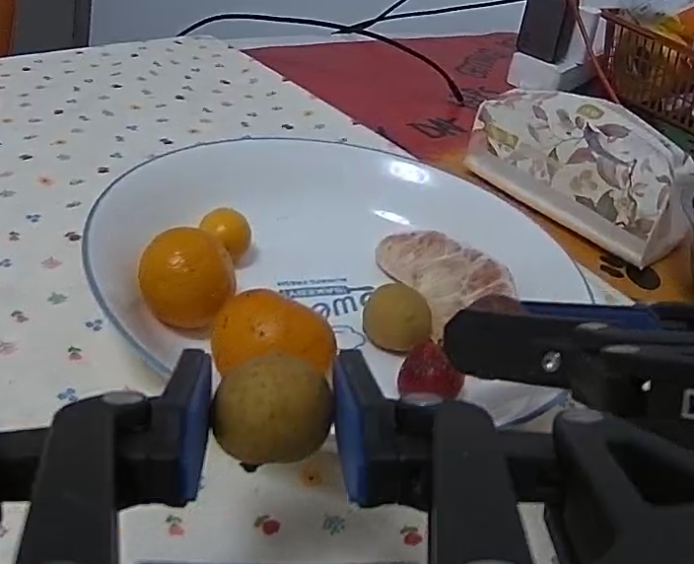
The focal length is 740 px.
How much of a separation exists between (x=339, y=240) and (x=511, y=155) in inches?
6.07

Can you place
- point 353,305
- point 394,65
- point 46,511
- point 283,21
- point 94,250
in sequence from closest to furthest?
point 46,511
point 94,250
point 353,305
point 394,65
point 283,21

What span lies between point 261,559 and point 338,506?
0.035 m

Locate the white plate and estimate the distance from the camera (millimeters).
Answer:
(334,176), 369 millimeters

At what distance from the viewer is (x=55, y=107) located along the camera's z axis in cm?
44.3

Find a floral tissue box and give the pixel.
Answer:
(581,157)

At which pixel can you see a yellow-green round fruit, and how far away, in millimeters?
[272, 408], 135 millimeters

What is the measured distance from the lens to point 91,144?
0.407 m

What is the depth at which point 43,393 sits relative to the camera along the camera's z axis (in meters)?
0.244

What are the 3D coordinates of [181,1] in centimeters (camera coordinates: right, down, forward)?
(-34.6, -59.2, 144.9)

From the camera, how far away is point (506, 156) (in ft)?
1.486

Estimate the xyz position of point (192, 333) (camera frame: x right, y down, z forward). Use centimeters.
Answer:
(-5.7, 2.0, 27.2)

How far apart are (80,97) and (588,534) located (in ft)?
1.514

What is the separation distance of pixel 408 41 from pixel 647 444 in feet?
2.291

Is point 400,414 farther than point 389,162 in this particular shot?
No

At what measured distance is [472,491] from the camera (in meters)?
0.083

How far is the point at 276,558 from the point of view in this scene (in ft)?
0.696

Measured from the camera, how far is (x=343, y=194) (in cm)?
36.8

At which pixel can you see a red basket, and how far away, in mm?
[689,73], 662 mm

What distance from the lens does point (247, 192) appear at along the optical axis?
352mm

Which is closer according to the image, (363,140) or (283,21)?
(363,140)
